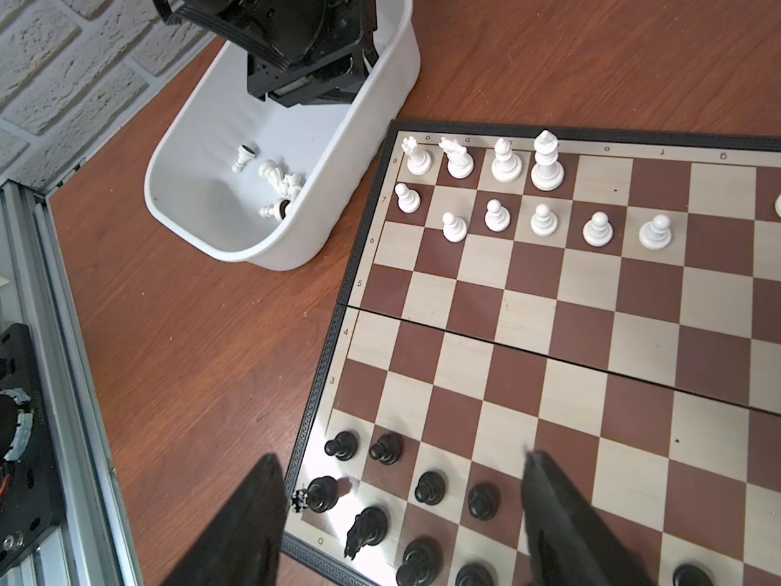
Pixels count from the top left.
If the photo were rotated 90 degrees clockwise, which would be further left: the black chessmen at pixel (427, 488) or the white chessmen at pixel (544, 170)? the black chessmen
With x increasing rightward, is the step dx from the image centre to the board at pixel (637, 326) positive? yes
